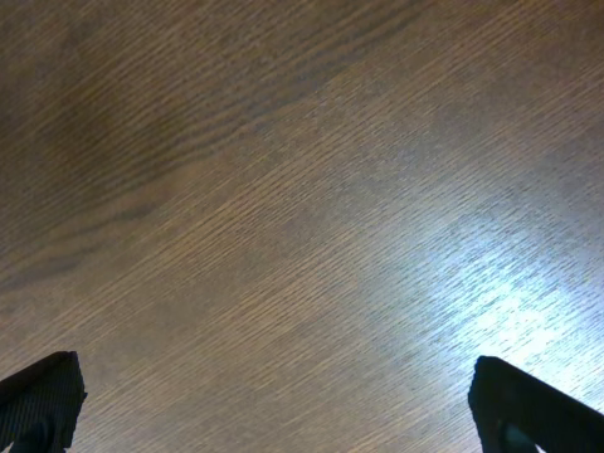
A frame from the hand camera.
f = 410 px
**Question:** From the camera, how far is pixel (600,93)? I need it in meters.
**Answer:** 0.223 m

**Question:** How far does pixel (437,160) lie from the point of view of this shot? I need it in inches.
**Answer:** 8.7 in

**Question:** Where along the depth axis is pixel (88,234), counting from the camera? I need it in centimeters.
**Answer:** 20.9 cm

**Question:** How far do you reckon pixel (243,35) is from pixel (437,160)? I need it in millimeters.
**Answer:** 118 mm

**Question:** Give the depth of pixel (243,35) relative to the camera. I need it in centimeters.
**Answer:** 20.1 cm

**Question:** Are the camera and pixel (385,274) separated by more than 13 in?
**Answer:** no

